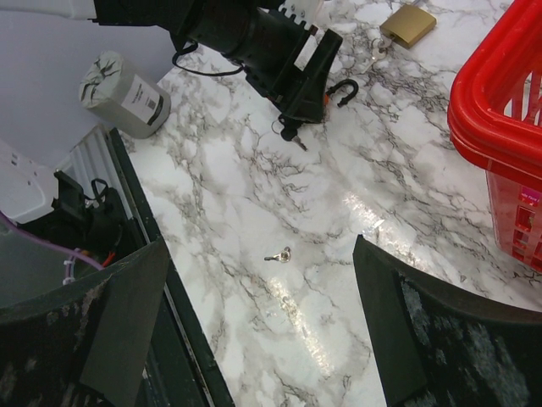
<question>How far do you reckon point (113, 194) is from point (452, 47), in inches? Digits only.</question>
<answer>22</answer>
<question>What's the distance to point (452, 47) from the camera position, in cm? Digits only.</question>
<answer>41</answer>
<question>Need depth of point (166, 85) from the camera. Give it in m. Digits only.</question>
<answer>0.65</answer>
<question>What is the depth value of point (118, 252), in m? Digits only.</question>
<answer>0.53</answer>
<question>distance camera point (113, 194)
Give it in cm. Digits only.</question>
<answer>59</answer>
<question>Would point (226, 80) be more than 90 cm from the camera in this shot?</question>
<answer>No.</answer>
